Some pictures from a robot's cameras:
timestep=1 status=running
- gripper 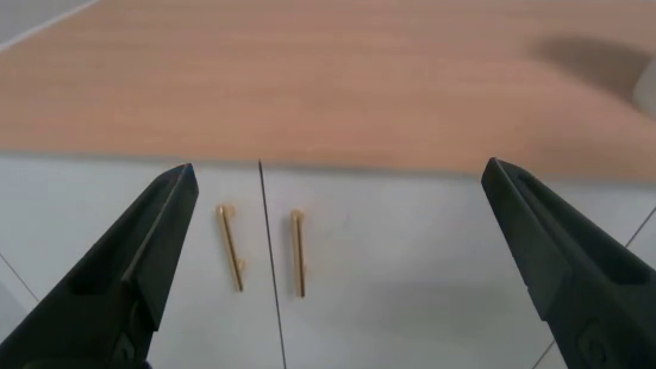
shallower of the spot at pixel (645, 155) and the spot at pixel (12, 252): spot at pixel (645, 155)
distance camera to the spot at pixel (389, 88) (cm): 47
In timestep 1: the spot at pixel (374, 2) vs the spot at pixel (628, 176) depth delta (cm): 44
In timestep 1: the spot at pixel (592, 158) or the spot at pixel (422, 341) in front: spot at pixel (592, 158)
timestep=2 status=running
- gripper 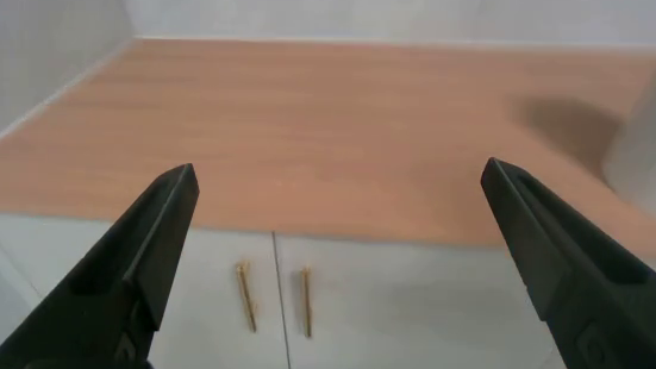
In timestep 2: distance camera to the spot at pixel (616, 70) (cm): 79
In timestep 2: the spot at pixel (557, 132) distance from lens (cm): 59
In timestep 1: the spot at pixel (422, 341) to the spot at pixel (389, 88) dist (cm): 40
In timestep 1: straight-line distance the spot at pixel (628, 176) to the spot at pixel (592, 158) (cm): 3
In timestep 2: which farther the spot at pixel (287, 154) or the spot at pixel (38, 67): spot at pixel (38, 67)
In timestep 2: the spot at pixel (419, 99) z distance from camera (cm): 68
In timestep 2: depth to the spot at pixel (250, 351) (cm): 69
